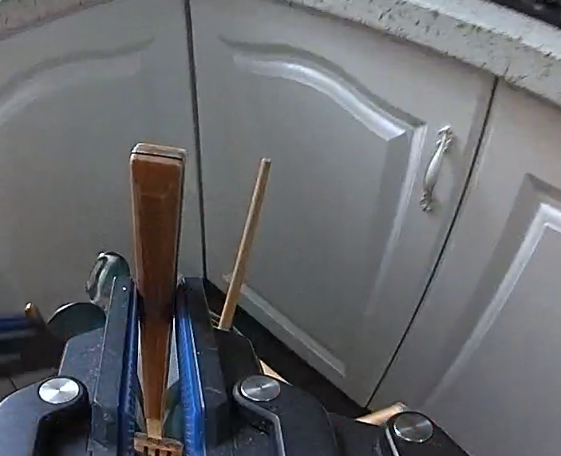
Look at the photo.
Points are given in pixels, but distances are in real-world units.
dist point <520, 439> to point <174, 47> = 78.0 cm
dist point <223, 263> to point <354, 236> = 39.1 cm
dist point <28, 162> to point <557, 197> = 63.4 cm
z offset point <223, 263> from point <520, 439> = 37.9 cm
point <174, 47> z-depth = 68.0 cm
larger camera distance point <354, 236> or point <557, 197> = point <354, 236>
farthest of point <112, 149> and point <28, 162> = point <112, 149>
